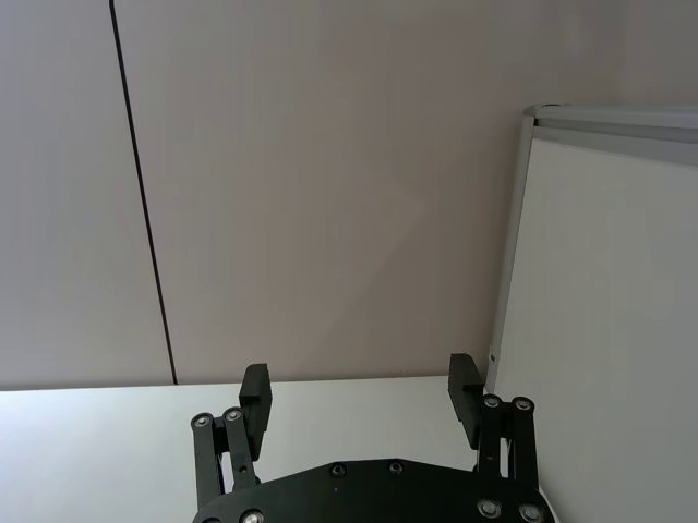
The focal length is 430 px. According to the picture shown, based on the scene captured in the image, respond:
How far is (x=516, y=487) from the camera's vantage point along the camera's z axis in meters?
0.105

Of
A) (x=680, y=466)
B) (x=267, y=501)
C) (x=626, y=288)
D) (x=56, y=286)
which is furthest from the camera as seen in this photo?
(x=56, y=286)

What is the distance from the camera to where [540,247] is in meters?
0.440

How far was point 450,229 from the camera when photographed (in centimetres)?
52.9

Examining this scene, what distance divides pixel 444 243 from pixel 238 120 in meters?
0.282

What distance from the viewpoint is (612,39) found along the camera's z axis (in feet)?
1.485

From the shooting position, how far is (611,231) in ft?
1.098

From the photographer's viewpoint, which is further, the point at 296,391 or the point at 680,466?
the point at 296,391

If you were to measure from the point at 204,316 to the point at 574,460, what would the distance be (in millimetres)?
443

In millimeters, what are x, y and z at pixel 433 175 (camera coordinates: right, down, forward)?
(101, -101, 502)

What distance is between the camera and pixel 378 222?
1.714 ft

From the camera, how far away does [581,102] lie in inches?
18.69

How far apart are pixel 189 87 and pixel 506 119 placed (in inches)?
13.78

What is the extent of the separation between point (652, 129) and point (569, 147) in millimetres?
96

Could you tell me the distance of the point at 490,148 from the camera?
1.615 feet

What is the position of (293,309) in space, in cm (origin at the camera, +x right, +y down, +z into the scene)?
(-6.9, 6.3, 56.2)

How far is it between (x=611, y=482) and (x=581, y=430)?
0.046 m

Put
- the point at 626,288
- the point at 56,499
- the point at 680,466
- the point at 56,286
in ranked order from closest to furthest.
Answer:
1. the point at 680,466
2. the point at 626,288
3. the point at 56,499
4. the point at 56,286

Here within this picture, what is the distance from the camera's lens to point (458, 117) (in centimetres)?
47.8

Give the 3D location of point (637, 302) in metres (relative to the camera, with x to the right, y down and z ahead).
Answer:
(0.210, 0.029, 0.308)

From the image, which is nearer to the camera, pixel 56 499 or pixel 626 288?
pixel 626 288

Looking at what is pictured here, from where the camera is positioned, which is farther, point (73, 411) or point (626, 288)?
point (73, 411)

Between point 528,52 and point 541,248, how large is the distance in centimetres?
21.1
